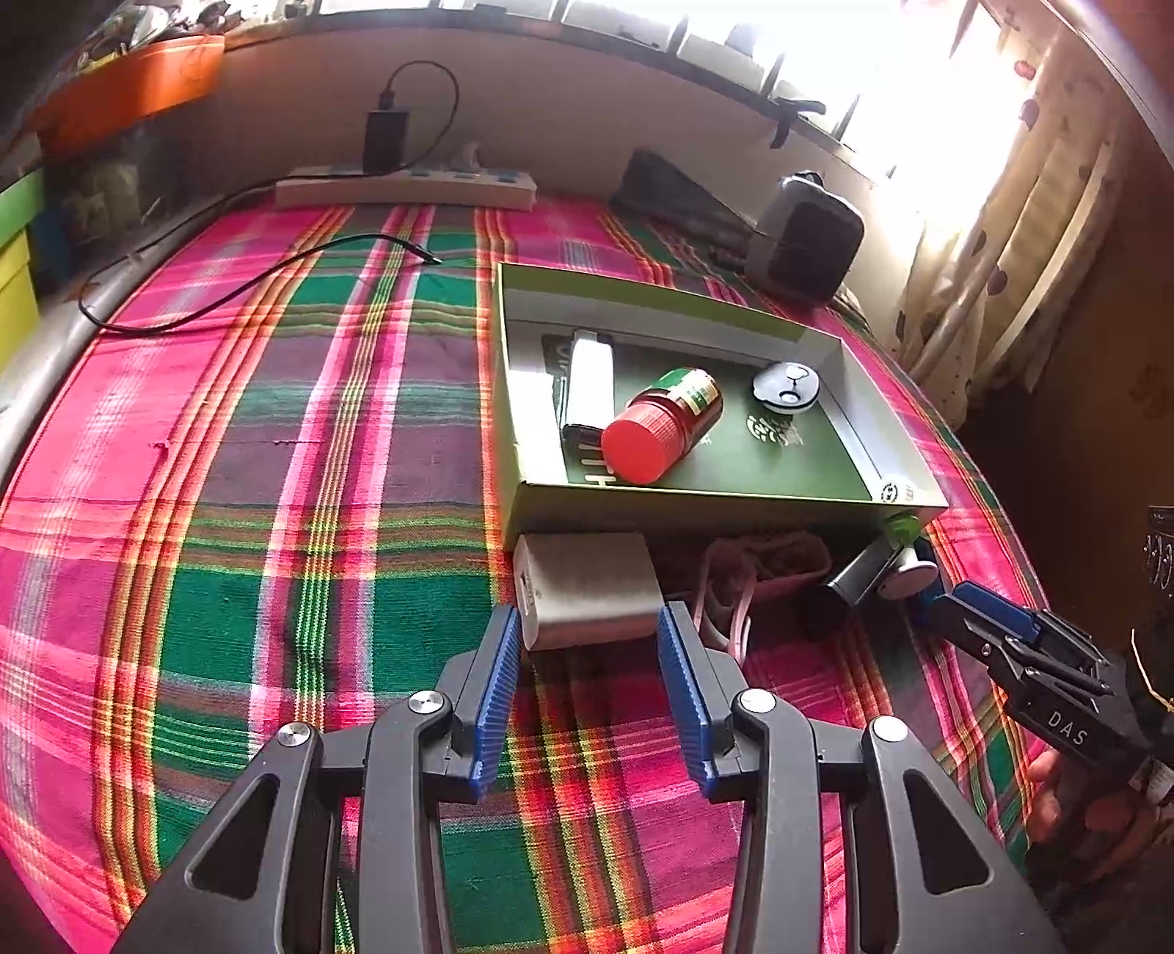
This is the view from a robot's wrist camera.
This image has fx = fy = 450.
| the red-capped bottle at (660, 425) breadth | 3.0 centimeters |
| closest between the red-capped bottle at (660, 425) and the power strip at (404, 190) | the red-capped bottle |
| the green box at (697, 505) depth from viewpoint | 14.4 centimeters |
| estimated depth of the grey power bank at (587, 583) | 12.7 centimeters |
